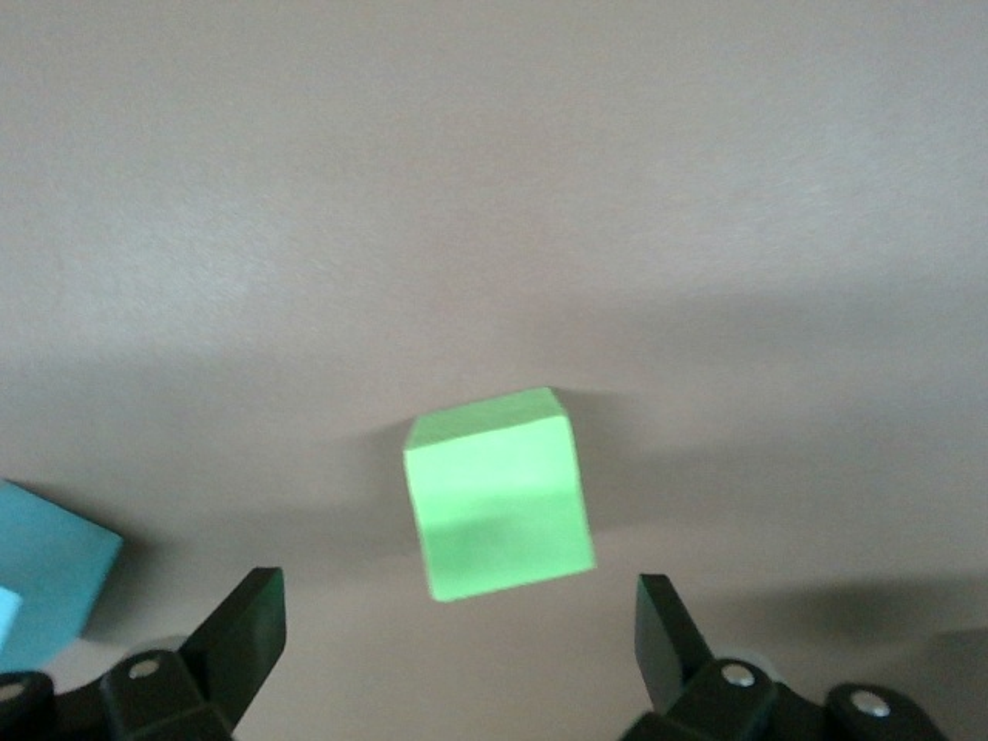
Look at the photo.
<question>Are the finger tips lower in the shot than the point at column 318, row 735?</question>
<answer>no</answer>
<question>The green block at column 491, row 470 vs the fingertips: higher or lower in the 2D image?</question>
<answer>higher</answer>
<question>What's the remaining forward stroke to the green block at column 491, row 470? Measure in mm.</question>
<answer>50 mm</answer>
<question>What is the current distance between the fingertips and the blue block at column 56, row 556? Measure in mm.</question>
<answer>190 mm</answer>
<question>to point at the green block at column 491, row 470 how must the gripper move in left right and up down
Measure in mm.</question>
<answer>8 mm right / 25 mm up</answer>
